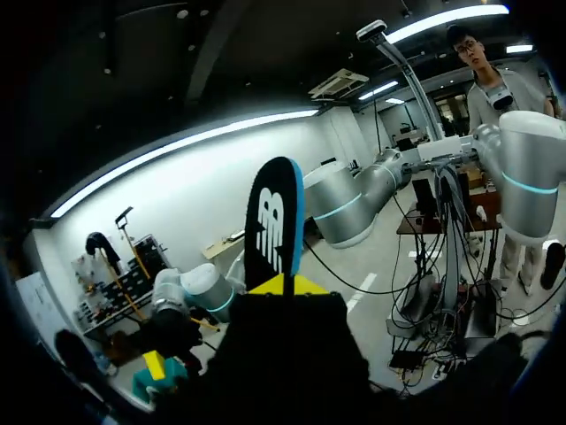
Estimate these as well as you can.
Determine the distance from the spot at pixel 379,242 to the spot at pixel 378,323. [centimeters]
135.5 cm
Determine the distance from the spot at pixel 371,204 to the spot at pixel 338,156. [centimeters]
488.8 cm
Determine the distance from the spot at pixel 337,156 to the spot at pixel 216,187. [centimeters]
338.6 cm
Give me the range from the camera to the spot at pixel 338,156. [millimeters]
4908 mm
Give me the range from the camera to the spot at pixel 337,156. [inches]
193.8 in
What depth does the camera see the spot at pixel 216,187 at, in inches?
122.5 in
